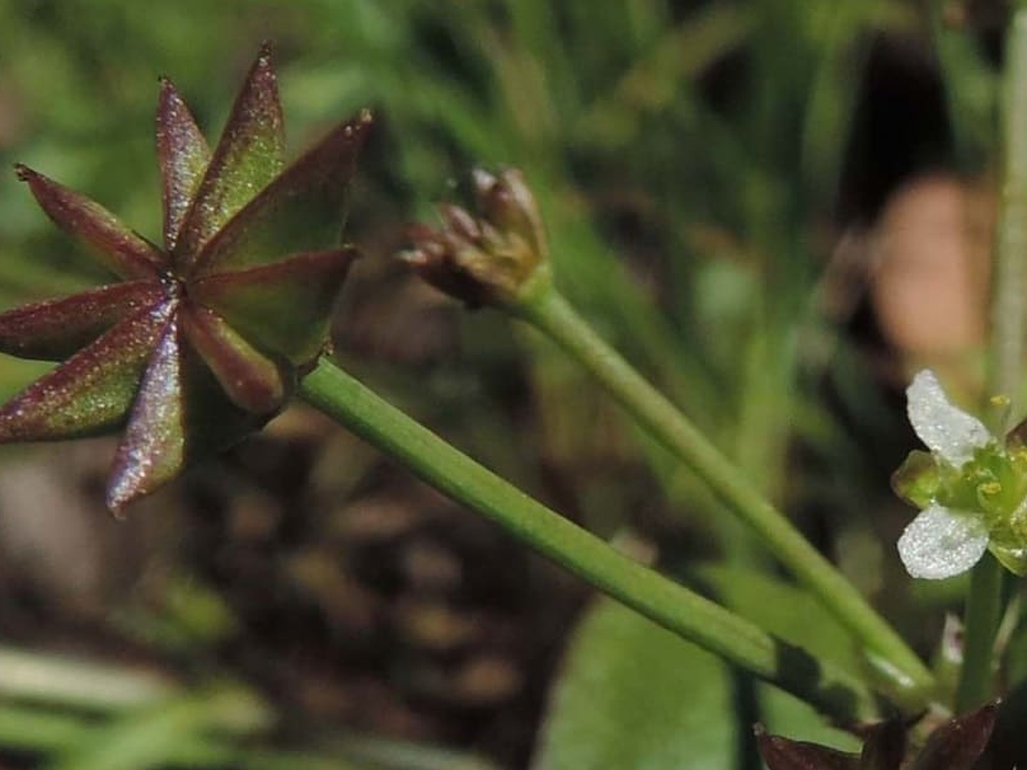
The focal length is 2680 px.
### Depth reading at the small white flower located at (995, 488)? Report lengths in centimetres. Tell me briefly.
Estimated at 8 cm.

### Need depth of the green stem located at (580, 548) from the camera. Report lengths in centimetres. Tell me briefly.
It's about 8 cm away.

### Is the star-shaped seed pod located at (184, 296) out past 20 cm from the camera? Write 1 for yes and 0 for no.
0

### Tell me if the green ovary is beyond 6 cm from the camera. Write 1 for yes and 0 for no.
1

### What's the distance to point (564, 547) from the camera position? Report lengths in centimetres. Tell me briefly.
Roughly 8 cm.

